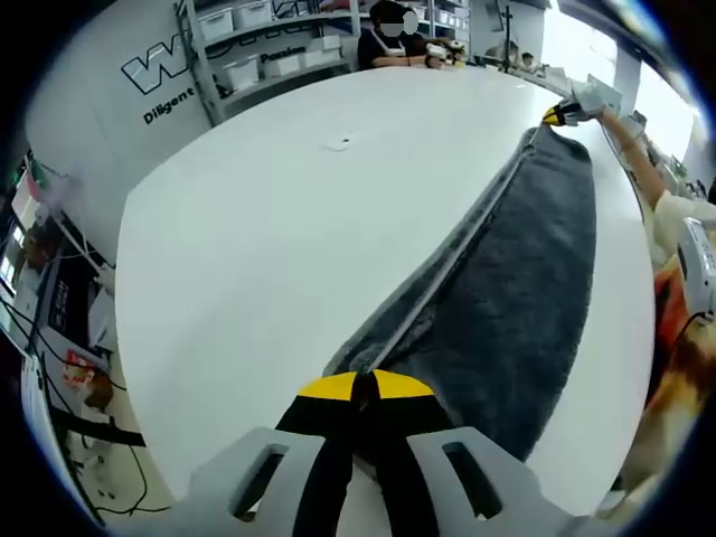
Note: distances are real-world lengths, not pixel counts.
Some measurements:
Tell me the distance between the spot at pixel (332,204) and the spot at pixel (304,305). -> 12.9 cm
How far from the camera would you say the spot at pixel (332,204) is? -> 27.0 cm
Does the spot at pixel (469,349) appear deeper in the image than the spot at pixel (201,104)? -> no
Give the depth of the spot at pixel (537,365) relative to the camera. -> 14.0 cm
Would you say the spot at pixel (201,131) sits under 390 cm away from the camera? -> yes
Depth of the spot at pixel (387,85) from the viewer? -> 59.8 cm
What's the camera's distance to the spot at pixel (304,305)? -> 20.1 cm
